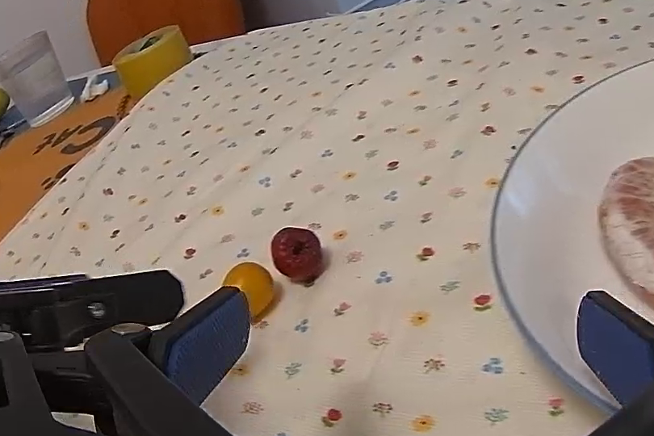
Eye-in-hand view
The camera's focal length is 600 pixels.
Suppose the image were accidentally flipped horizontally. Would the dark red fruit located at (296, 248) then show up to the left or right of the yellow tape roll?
left
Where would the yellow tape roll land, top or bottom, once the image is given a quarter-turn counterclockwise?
bottom
